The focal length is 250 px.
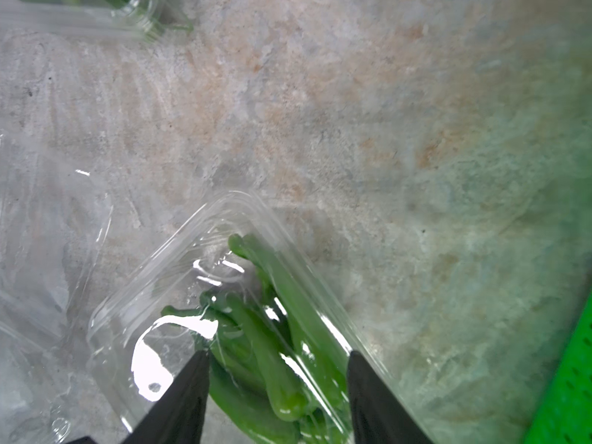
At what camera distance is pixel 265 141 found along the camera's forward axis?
6.64 inches

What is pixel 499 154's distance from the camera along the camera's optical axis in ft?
0.469

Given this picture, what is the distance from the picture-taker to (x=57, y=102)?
7.88 inches

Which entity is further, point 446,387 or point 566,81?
point 446,387

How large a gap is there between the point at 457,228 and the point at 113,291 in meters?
0.269

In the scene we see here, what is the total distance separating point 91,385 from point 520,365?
346 millimetres

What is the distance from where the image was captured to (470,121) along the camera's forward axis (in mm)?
144

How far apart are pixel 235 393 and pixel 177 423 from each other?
9.8 cm

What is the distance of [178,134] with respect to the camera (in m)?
0.181

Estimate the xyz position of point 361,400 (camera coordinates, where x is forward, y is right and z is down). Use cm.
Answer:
(8.2, 2.1, 5.4)

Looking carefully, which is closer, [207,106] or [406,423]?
[406,423]

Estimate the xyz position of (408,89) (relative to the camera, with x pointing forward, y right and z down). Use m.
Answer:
(0.148, 0.065, -0.072)

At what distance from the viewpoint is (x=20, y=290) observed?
0.777ft

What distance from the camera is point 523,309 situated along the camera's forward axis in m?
0.149

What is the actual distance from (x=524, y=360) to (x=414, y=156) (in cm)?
12.9

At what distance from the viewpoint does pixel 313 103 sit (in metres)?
0.159

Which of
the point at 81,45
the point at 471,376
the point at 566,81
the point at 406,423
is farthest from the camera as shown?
the point at 81,45
